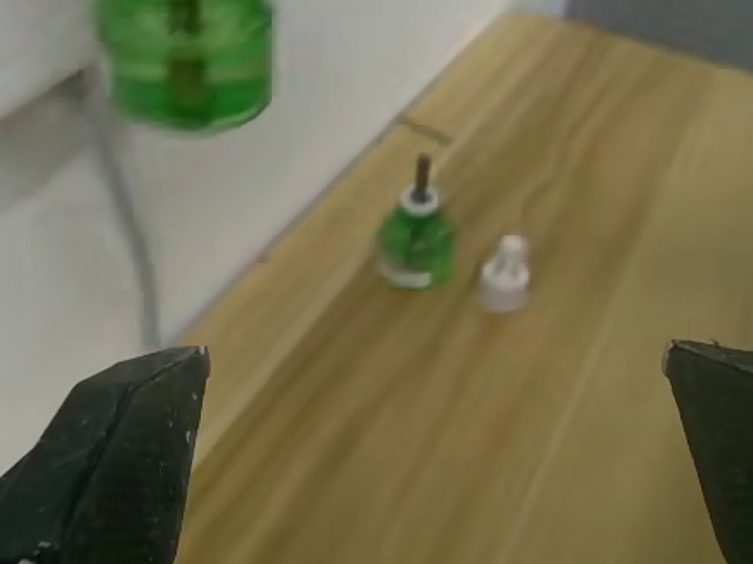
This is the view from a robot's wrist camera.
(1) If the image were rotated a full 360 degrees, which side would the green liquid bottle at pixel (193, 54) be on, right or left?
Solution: left
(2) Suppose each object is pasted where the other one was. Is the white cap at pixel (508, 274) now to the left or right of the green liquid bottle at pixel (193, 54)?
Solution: left
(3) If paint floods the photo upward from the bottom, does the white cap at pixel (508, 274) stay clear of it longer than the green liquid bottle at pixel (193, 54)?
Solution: no
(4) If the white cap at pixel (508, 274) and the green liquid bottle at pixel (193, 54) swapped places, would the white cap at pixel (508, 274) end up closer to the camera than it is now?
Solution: yes
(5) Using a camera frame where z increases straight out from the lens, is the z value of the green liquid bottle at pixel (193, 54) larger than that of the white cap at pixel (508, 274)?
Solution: no
